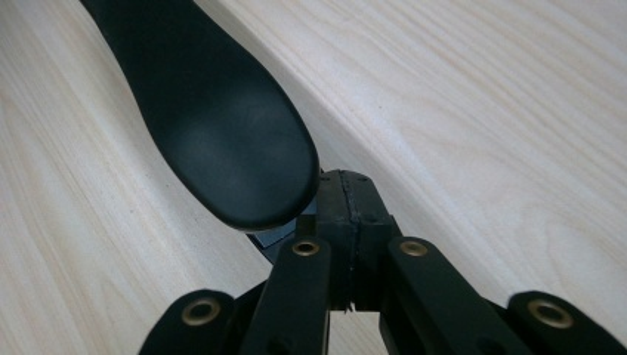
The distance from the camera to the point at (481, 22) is 19.3cm.
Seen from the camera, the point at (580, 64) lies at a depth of 18.0cm.
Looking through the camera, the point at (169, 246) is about 17.1cm away.
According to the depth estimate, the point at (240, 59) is 13.8cm from the camera.
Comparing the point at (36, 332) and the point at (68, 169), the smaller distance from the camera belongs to the point at (36, 332).
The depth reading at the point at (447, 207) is 16.4cm.
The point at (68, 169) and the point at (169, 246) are 8.3cm apart.
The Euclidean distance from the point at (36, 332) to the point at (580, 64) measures 32.7cm.
